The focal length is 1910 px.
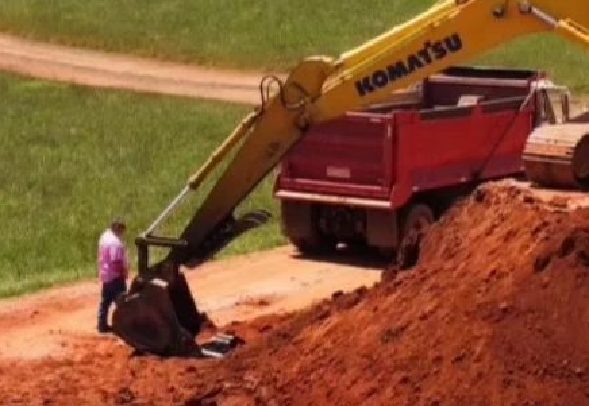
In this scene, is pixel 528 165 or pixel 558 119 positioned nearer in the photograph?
pixel 528 165

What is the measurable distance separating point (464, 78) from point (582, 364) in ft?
31.4

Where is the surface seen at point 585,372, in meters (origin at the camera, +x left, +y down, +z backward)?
(-2.19, 1.28, -14.34)

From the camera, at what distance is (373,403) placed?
1500 cm

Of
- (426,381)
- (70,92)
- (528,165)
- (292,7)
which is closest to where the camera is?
(426,381)

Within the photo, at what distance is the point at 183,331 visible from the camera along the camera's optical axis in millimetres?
17670

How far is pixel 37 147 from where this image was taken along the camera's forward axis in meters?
31.2

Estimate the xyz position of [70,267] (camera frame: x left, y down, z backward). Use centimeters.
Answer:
(258, 75, -2213)

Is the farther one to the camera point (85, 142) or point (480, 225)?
point (85, 142)

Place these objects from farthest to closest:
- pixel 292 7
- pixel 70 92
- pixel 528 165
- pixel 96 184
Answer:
1. pixel 292 7
2. pixel 70 92
3. pixel 96 184
4. pixel 528 165

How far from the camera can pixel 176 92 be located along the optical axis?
38288 mm

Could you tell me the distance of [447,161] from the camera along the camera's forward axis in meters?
21.3

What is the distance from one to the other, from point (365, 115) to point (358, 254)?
75.7 inches

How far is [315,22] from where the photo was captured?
4407 centimetres

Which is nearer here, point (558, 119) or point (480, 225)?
point (480, 225)

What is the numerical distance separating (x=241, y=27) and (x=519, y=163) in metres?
22.4

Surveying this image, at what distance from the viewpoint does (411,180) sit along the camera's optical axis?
20856 millimetres

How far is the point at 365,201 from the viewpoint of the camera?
822 inches

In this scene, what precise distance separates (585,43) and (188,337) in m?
4.62

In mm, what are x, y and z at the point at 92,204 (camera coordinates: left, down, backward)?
(2739, 17, -25971)

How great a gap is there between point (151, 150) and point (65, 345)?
1248 cm

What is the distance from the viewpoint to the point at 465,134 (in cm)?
2159

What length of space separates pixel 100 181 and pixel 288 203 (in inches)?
265
